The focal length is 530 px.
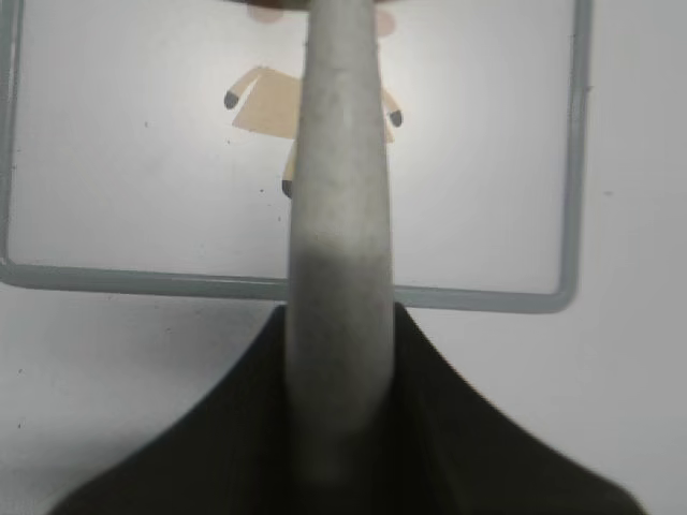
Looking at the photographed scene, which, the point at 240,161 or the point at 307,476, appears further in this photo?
the point at 240,161

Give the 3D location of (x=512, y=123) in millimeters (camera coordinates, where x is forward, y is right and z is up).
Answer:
(204, 64, 44)

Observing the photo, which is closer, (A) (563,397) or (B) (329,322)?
(B) (329,322)

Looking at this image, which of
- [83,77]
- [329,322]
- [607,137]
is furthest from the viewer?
[607,137]

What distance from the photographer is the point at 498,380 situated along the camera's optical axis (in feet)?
0.68

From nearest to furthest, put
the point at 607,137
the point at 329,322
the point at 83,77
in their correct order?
1. the point at 329,322
2. the point at 83,77
3. the point at 607,137

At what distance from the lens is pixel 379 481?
90mm

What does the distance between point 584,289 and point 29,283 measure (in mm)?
209

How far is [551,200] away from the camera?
0.673 feet

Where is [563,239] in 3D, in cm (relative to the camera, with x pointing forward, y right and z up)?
(20.5, 8.4, -0.1)

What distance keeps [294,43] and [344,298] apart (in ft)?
0.46

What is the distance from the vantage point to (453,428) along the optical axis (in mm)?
72

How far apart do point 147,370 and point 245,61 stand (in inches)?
4.75

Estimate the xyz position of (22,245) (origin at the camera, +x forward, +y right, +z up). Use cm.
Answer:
(18.8, -11.5, -0.3)

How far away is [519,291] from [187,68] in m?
0.15

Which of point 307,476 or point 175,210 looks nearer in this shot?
point 307,476

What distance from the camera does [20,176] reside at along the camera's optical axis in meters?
0.19

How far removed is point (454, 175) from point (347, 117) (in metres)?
0.12

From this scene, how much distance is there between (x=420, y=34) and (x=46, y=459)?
0.21 m

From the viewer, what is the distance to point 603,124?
212mm

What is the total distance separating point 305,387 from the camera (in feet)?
0.29

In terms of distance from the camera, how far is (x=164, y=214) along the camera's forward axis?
0.633 feet

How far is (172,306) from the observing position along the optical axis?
0.653 feet
